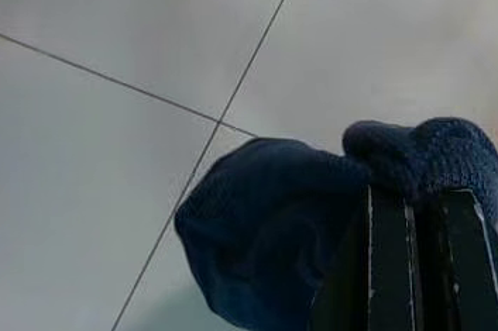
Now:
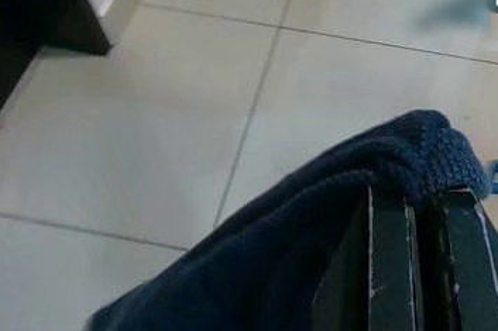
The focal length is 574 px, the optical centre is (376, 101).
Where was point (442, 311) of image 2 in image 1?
on the gripper
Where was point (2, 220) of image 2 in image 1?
[17, 48]
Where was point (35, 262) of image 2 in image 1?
[46, 98]
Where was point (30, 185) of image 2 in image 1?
[49, 17]
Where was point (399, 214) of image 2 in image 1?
on the gripper
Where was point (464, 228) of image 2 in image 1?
on the gripper
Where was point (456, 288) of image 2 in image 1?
on the gripper
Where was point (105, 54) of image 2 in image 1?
out of view
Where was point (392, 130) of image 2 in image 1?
on the gripper
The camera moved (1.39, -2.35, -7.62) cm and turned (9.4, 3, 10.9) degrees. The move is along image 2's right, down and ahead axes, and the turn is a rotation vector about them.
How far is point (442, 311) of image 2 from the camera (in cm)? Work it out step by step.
Same point in image 1: it moves with the camera, so can't triangulate
Depth ≈ 7.5 cm
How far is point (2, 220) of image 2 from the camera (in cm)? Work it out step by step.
Same point in image 1: (17, 48)
Lens distortion: too large to triangulate
Depth ≈ 92.0 cm
